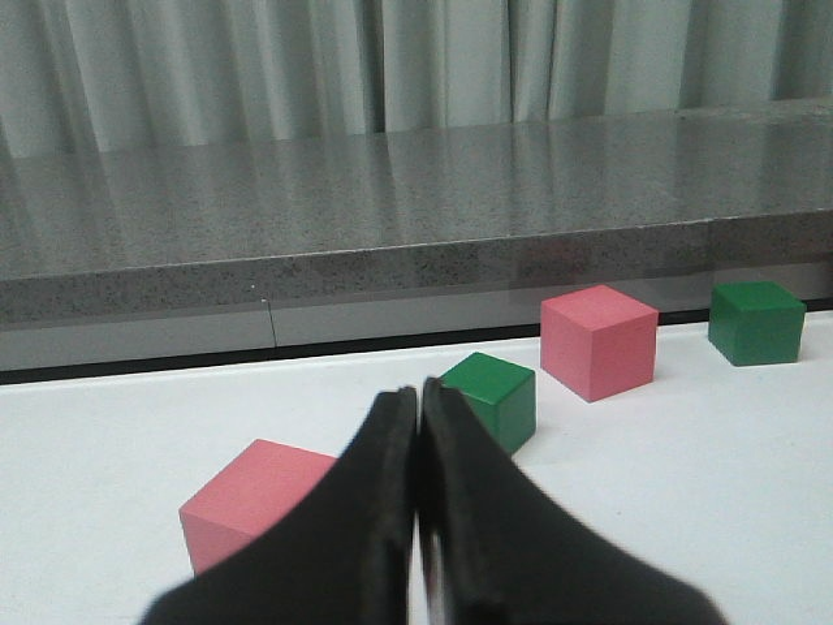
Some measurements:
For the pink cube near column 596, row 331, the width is 0.083 meters.
